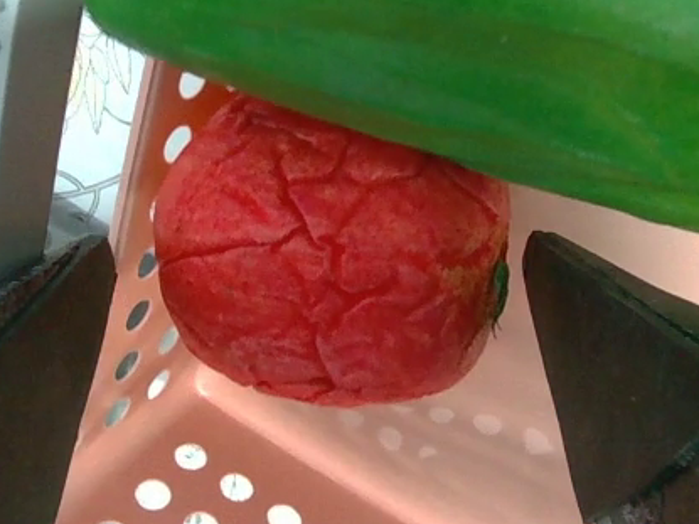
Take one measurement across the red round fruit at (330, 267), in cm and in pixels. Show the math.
Real size: about 6.0 cm
Endpoints: (154, 210), (494, 321)
Size in the image = sqrt((494 - 154)^2 + (321 - 210)^2) = 358 px
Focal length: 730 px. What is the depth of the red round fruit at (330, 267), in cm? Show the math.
Depth = focal length * real size / size in the image = 730 * 6.0 / 358 = 12.2 cm
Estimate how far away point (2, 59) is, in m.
0.107
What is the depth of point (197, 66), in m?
0.096
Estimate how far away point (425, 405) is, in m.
0.180
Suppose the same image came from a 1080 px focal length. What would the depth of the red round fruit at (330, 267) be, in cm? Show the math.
Depth = focal length * real size / size in the image = 1080 * 6.0 / 358 = 18.1 cm
